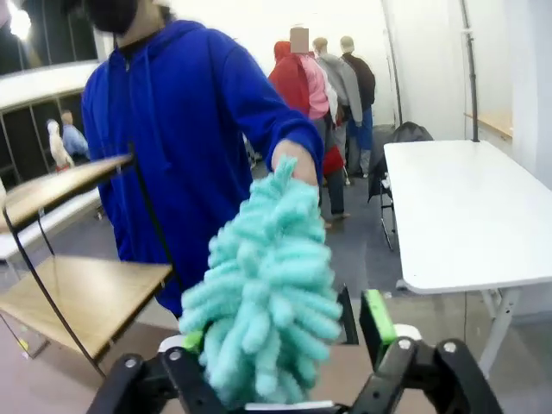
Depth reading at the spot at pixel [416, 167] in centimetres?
111.7 centimeters
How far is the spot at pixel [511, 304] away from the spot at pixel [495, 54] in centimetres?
315.9 centimeters
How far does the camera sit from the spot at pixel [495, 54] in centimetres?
238.0 centimeters
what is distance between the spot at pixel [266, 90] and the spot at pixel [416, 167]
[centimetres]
78.6 centimeters
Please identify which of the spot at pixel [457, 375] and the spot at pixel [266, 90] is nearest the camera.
the spot at pixel [457, 375]
